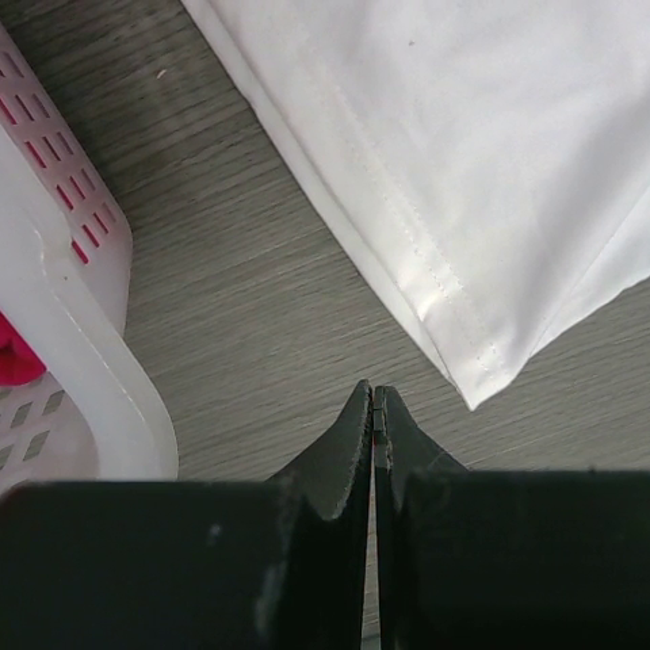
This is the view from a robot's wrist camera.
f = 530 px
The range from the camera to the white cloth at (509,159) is 0.176 metres.
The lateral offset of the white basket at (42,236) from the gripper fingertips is 0.046 metres to the left.
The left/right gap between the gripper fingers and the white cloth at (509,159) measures 0.044 metres to the right.
